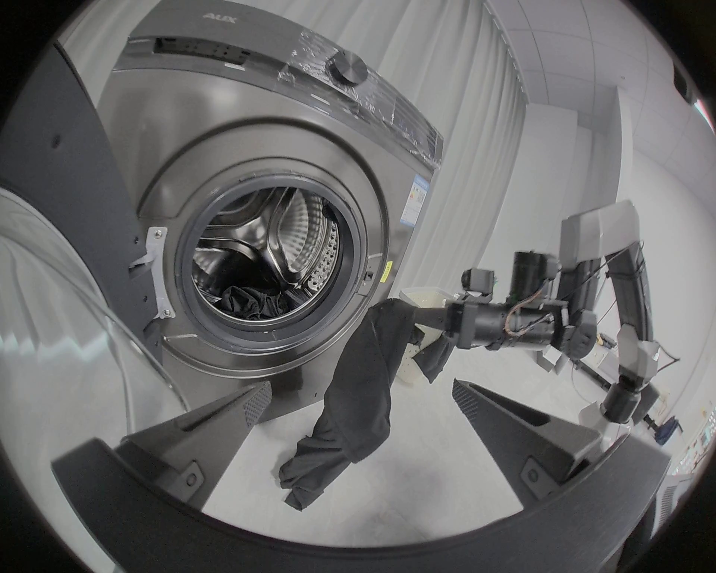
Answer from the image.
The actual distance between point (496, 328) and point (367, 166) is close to 31cm.
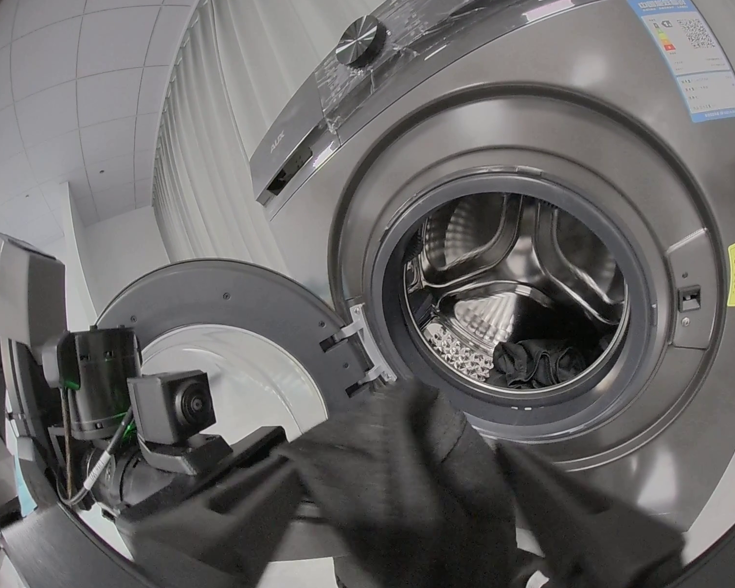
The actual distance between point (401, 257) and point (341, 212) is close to 9cm.
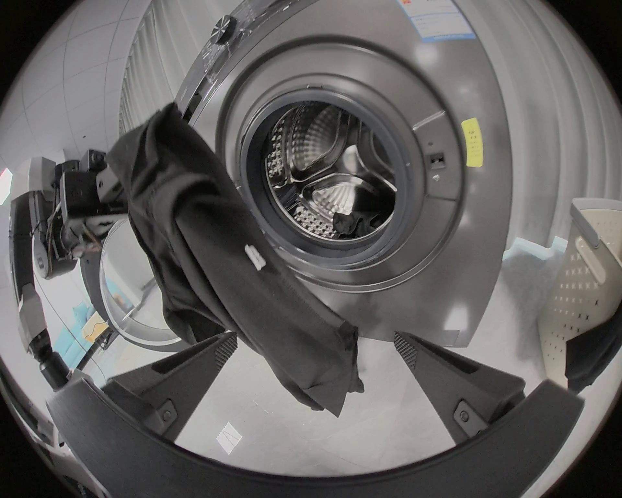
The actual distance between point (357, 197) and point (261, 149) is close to 34cm.
